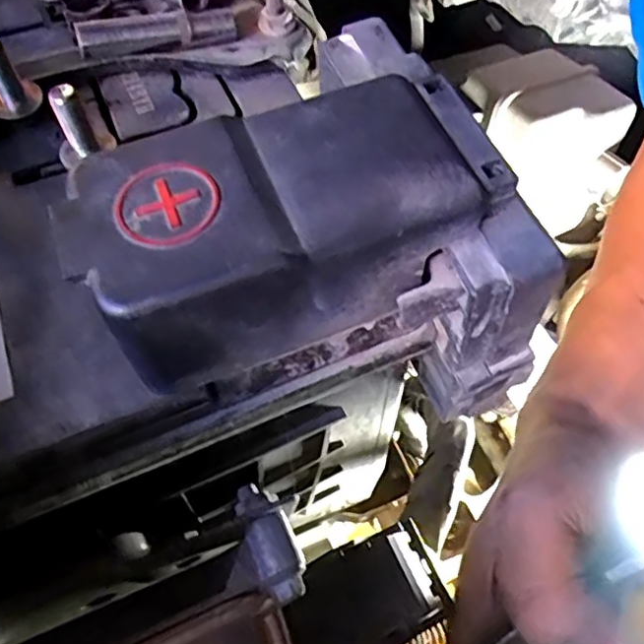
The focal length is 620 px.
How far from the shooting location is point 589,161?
0.488 m

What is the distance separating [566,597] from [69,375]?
5.74 inches

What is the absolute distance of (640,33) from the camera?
0.984 feet

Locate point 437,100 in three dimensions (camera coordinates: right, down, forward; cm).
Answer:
(2.8, -5.3, 14.6)

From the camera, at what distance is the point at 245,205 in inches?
4.99

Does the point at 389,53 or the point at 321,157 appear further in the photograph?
the point at 389,53

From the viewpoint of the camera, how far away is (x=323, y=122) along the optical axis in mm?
140

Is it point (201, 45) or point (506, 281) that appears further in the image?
point (201, 45)

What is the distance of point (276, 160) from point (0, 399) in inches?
3.38

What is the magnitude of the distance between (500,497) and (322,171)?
12.7cm

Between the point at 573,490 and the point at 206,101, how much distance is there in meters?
0.173

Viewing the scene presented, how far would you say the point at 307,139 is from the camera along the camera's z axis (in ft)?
0.454

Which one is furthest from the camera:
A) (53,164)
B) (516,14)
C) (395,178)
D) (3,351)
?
(516,14)

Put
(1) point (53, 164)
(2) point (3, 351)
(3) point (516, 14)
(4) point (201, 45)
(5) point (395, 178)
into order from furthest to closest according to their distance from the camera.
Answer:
(3) point (516, 14)
(4) point (201, 45)
(1) point (53, 164)
(2) point (3, 351)
(5) point (395, 178)

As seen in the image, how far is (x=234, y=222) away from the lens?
12.5 centimetres

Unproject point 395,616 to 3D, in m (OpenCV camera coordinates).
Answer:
(0.023, 0.090, 0.193)

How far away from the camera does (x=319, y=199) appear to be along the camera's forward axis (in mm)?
130

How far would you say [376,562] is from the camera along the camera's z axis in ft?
0.656

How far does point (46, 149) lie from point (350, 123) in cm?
10.3

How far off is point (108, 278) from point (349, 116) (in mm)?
65

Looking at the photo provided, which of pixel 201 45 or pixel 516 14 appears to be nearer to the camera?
pixel 201 45

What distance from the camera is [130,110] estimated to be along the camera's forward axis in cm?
20.0

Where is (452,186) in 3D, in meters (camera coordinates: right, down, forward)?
(0.028, -0.029, 0.131)
